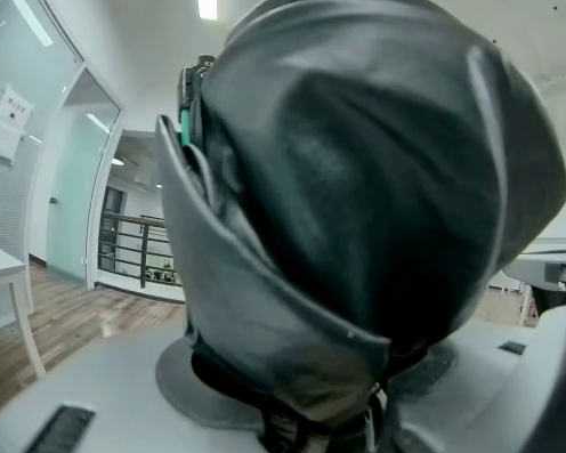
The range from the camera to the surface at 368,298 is 7.5 centimetres.
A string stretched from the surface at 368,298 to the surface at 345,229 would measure 3.7 centimetres.
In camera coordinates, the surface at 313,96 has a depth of 6.6 centimetres.
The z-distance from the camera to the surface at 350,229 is 7.2 centimetres.
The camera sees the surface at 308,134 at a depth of 7.3 centimetres.
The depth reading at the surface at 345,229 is 7.3 centimetres.
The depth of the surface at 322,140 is 7.1 centimetres.
